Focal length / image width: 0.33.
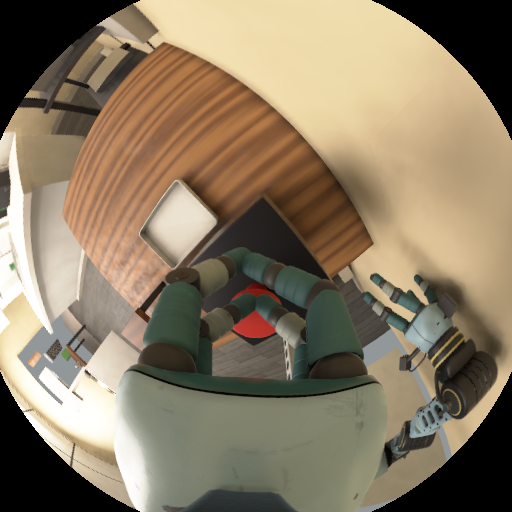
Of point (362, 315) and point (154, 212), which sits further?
point (362, 315)

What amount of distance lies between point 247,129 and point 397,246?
1.369 ft

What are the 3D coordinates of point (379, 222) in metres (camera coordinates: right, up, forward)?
(0.265, 0.072, 0.291)

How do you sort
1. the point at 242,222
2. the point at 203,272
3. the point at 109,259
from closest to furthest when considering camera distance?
the point at 203,272 → the point at 242,222 → the point at 109,259

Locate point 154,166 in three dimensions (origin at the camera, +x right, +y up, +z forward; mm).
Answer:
(-265, 234, 344)

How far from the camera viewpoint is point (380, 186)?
7.95 inches

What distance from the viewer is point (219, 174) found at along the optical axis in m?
0.356

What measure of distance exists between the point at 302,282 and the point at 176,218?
1.335 feet

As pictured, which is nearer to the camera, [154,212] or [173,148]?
[173,148]

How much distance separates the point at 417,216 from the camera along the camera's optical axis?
0.504 feet

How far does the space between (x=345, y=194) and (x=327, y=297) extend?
15.37 inches

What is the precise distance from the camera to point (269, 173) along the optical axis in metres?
0.352

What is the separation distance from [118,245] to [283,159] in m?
0.566

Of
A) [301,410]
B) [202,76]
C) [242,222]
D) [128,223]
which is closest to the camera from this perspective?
[301,410]

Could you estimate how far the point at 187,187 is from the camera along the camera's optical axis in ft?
1.165

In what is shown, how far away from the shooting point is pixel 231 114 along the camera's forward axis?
293 millimetres

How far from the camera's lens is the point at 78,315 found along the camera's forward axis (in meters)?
2.068

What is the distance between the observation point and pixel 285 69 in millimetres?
132

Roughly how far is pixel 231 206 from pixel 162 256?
0.795 feet

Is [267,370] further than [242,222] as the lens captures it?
Yes

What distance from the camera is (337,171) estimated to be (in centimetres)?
31.1

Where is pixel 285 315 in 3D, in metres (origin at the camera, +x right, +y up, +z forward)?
(0.020, -0.040, 0.107)

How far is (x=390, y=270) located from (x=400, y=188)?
1.104 ft
